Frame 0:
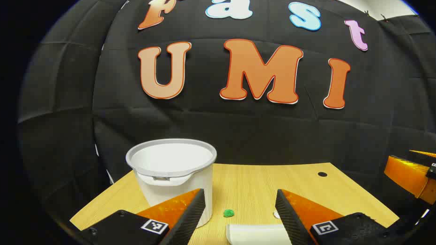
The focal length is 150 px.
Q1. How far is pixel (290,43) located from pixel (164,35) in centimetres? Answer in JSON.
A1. {"result_cm": 62.7}

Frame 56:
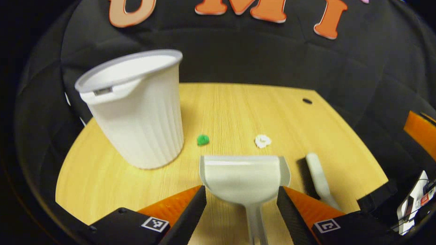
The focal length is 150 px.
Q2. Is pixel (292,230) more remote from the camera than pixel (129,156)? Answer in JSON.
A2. {"result": false}

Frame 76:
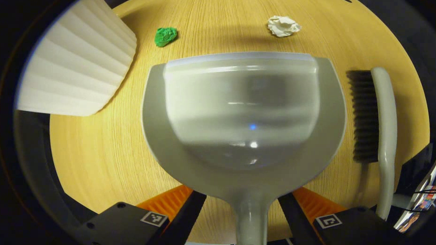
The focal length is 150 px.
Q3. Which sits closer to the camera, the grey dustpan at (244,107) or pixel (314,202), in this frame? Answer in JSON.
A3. {"result": "pixel (314,202)"}

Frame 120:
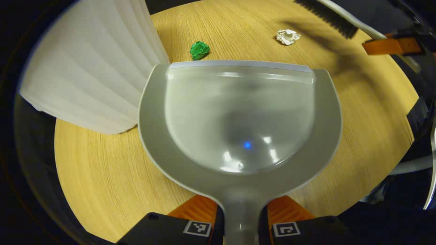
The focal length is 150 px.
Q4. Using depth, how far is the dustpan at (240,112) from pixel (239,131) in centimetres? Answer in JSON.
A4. {"result_cm": 2.4}

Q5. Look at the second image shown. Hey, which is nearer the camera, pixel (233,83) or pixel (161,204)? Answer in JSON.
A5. {"result": "pixel (161,204)"}

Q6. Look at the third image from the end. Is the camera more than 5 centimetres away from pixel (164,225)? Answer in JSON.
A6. {"result": true}

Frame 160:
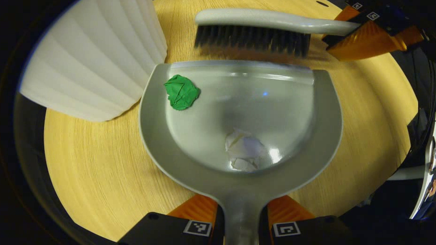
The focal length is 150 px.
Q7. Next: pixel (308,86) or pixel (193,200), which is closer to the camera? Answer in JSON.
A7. {"result": "pixel (193,200)"}

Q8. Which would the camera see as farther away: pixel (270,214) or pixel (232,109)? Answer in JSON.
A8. {"result": "pixel (232,109)"}

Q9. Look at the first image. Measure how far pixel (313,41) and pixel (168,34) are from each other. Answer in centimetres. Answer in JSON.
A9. {"result_cm": 72.4}

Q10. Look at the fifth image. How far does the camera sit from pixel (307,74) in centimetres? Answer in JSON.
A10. {"result_cm": 15.7}

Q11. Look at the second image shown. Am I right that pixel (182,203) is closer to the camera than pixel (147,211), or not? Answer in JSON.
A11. {"result": false}

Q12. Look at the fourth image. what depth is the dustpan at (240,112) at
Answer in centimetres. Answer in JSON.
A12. {"result_cm": 16.5}

